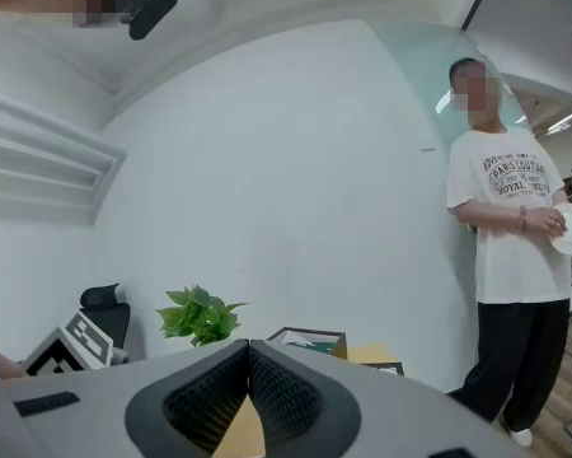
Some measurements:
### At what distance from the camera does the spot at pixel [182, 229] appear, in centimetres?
98.3 centimetres

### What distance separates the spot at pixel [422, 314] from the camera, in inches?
30.9 inches

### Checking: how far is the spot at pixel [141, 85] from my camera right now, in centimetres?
133.4 centimetres

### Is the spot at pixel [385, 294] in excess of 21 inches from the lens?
Yes

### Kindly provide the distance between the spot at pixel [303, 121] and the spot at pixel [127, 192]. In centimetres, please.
123.1 centimetres

